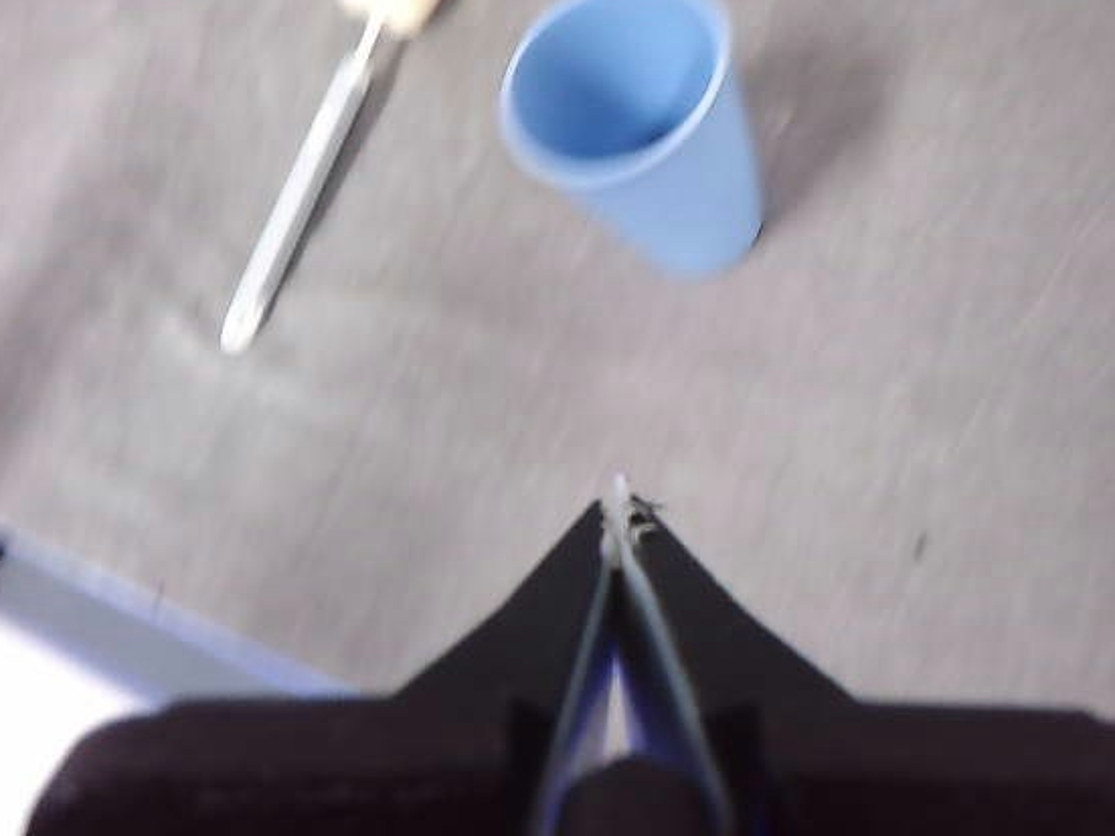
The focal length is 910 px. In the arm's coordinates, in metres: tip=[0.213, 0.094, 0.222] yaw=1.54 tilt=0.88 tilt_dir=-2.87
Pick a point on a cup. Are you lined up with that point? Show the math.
Cup: pixel (634, 116)
Going straight down, the gripper lands at: (824, 683)
Error right in the picture ≈ -0.052 m
Error up in the picture ≈ 0.219 m
Picture right, in the arm's axes = (cos(yaw), sin(yaw)) = (cos(1.54), sin(1.54)) = (0.031, 1.000)
Picture up, in the arm's axes = (-sin(yaw), cos(yaw)) = (-1.000, 0.031)
Move = error right × picture right + error up × picture up = -0.052 × (0.031, 1.000) + 0.219 × (-1.000, 0.031) = (-0.221, -0.045) m
Goal = tip + move = (0.213, 0.094) + (-0.221, -0.045) = (-0.008, 0.049) m
Distance to move = √((-0.221)² + (-0.045)²) = 0.226 m
Lined up (within 0.02 m)? 0.226 ≥ 0.02, so no
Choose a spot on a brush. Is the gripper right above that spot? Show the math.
Brush: pixel (342, 108)
Going straight down, the gripper lands at: (824, 683)
Error right in the picture ≈ -0.230 m
Error up in the picture ≈ 0.299 m
Picture right, in the arm's axes = (cos(yaw), sin(yaw)) = (cos(1.54), sin(1.54)) = (0.031, 1.000)
Picture up, in the arm's axes = (-sin(yaw), cos(yaw)) = (-1.000, 0.031)
Move = error right × picture right + error up × picture up = -0.230 × (0.031, 1.000) + 0.299 × (-1.000, 0.031) = (-0.306, -0.221) m
Goal = tip + move = (0.213, 0.094) + (-0.306, -0.221) = (-0.093, -0.127) m
Distance to move = √((-0.306)² + (-0.221)²) = 0.377 m
Lined up (within 0.02 m)? 0.377 ≥ 0.02, so no
